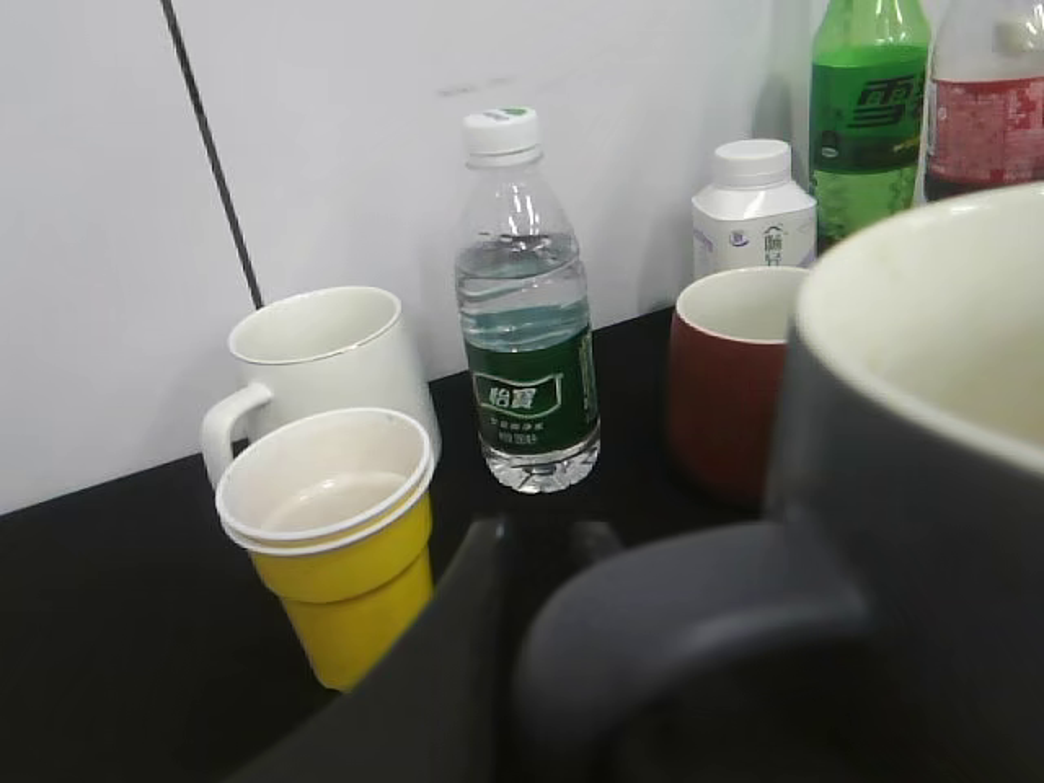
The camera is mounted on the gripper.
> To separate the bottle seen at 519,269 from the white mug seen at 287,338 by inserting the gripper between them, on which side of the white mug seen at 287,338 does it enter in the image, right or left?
Right.
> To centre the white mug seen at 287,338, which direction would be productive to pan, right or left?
Left.
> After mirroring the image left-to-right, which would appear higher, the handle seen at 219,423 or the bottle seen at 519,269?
The bottle.
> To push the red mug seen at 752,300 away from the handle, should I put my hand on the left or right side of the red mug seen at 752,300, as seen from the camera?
Left.
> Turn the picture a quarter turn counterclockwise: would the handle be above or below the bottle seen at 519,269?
Below.
